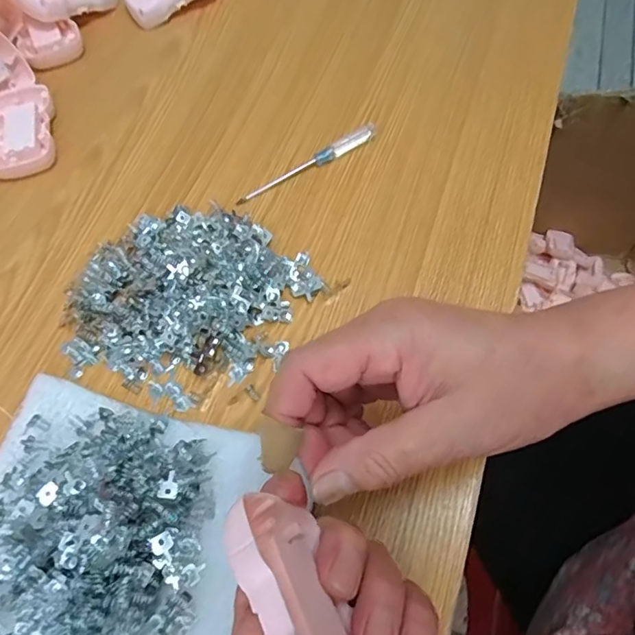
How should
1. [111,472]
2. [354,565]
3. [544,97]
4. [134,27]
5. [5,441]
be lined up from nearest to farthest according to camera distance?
1. [354,565]
2. [111,472]
3. [5,441]
4. [544,97]
5. [134,27]

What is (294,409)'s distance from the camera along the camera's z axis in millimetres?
199

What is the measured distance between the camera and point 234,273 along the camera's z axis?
1.087 ft

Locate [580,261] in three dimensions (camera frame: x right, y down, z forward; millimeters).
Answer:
(573, -122, 1101)

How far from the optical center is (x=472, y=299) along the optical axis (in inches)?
13.09

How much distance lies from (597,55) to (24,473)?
1.645 meters

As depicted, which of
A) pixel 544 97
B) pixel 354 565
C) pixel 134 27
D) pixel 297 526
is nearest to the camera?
pixel 354 565

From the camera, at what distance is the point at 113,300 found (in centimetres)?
33.7

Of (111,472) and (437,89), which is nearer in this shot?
(111,472)

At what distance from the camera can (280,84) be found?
43.9 centimetres

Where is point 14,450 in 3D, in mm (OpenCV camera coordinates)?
(-175, 77, 292)

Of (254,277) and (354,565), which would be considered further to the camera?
(254,277)

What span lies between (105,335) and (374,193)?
0.214 meters

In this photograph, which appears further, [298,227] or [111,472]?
[298,227]

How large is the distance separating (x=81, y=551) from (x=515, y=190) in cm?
35.3

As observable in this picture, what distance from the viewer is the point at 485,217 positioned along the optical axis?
35.9cm

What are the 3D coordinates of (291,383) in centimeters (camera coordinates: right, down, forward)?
(-1.0, 2.6, 19.7)

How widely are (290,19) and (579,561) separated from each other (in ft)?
1.679

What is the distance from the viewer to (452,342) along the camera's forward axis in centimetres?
19.6

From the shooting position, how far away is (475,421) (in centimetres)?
19.1

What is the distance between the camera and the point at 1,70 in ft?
1.419

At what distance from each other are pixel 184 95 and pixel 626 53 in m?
1.395

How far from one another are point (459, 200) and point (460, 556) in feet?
0.777
